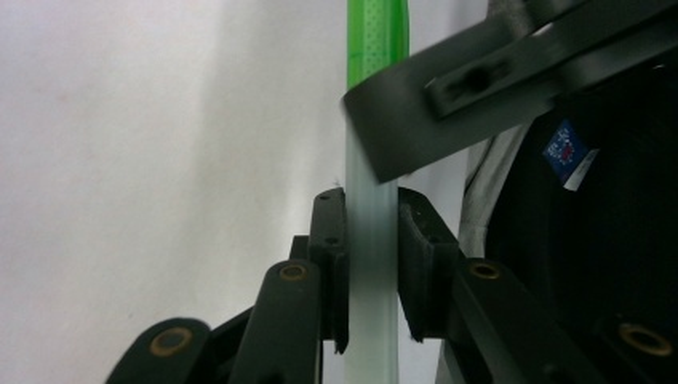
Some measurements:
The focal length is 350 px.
What's the distance to the spot at pixel x=189, y=245 from the camera position? Answer: 148 millimeters.
What's the distance to the spot at pixel x=362, y=258 from the camera position? Answer: 88 millimeters.
What's the distance to the spot at pixel x=638, y=188 from the camera position? Answer: 277 millimeters.
What's the distance to the spot at pixel x=23, y=120 from the camera position? Answer: 137 millimeters.
What's the distance to the spot at pixel x=602, y=98 from the camera position? Answer: 318 millimeters.
What's the distance to the spot at pixel x=149, y=231 from the camera position? Answer: 145 millimeters.
